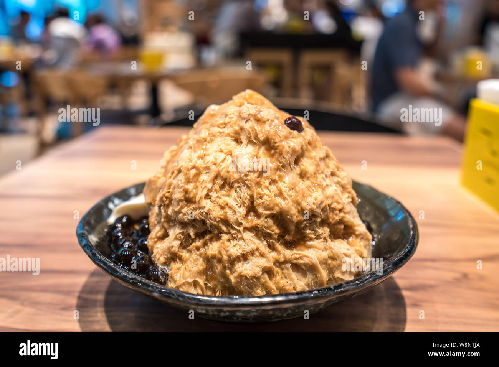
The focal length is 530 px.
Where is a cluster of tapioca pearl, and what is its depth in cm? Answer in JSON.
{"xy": [134, 249], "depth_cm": 38.2}
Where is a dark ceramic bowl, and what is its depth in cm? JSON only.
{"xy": [268, 306], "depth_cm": 30.7}
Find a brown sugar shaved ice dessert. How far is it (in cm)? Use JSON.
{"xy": [253, 206], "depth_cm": 36.0}
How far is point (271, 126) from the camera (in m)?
0.373
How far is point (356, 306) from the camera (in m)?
0.396
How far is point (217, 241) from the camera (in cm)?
35.6
